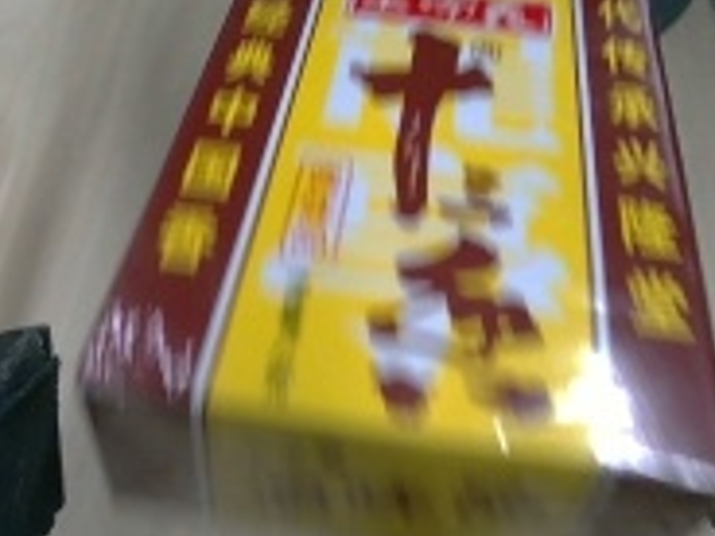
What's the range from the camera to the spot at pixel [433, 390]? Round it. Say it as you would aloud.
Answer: Eight centimetres.
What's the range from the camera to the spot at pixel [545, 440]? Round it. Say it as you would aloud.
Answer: Eight centimetres.
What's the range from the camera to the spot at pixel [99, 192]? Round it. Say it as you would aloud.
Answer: Twenty-four centimetres.
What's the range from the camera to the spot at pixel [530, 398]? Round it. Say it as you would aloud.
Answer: Eight centimetres.
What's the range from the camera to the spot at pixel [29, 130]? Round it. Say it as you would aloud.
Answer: Twenty-five centimetres.
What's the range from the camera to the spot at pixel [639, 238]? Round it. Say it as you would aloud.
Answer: Nine centimetres.
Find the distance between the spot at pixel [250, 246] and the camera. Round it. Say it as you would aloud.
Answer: Nine centimetres.
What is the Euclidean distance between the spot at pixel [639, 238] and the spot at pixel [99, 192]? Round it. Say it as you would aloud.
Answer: Eighteen centimetres.
